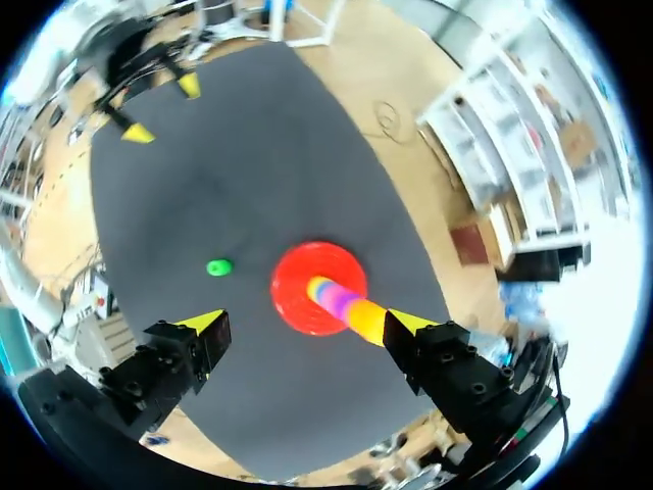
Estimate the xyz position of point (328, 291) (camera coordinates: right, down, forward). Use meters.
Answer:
(0.020, 0.078, 0.314)

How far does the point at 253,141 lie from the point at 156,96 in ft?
1.183

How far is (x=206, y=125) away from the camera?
15.39 inches

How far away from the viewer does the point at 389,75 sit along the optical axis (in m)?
1.397

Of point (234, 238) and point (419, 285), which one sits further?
point (419, 285)

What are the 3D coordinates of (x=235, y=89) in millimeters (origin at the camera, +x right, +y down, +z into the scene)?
(-193, -363, 407)

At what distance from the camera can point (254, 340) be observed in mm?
369

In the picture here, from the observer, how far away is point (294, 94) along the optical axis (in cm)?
42.7

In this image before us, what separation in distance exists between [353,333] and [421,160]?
138.0 centimetres

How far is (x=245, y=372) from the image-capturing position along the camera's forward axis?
1.177 ft

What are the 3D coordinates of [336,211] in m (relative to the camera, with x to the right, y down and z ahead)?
(0.041, -0.052, 0.416)

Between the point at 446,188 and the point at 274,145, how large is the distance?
1417 millimetres

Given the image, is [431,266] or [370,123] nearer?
[431,266]

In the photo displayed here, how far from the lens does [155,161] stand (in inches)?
14.40

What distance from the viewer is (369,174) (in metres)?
0.434

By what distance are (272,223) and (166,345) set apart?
13.54 inches

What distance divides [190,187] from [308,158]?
249 mm

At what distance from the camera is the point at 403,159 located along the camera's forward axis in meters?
1.310

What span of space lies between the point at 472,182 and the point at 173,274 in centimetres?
178.0

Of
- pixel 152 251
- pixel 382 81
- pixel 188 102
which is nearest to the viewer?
pixel 152 251

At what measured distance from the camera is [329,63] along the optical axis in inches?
51.31

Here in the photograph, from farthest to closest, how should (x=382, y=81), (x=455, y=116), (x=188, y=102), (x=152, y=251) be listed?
(x=382, y=81) → (x=455, y=116) → (x=188, y=102) → (x=152, y=251)

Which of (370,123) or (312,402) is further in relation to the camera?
(370,123)
